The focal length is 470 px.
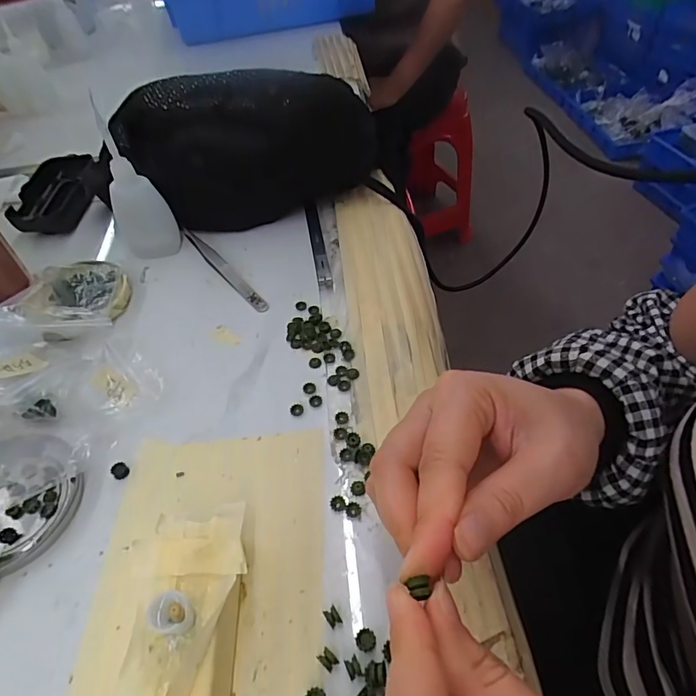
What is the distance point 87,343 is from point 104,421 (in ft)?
0.24

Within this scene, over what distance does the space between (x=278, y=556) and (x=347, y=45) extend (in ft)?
2.52

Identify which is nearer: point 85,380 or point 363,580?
point 363,580

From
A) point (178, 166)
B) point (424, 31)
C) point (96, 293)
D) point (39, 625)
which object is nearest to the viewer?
point (39, 625)

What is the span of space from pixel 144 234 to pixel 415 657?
0.36 meters

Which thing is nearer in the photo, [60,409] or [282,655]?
[282,655]

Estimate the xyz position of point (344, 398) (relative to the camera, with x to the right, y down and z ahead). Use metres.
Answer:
(-0.002, 0.032, 0.293)

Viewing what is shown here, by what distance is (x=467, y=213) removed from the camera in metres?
1.57

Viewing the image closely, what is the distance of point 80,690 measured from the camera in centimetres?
20.0

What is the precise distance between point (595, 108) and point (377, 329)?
2420 mm

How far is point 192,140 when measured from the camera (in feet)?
1.23

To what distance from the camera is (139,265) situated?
0.40 meters

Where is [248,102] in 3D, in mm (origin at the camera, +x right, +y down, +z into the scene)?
(-82, -203, 384)

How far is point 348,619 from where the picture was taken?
212mm

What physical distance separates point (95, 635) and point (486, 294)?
1600mm

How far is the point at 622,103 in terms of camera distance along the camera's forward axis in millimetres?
2111

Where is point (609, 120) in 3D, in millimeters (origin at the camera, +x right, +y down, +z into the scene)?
(1160, -1010, 2063)

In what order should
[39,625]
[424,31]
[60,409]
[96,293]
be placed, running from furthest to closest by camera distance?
1. [424,31]
2. [96,293]
3. [60,409]
4. [39,625]

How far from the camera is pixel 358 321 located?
1.076ft

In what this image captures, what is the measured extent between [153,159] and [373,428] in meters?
0.29

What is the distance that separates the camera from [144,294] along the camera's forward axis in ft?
1.22

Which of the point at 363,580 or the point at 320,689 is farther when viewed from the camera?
the point at 363,580

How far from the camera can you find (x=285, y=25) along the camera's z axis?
0.80 metres
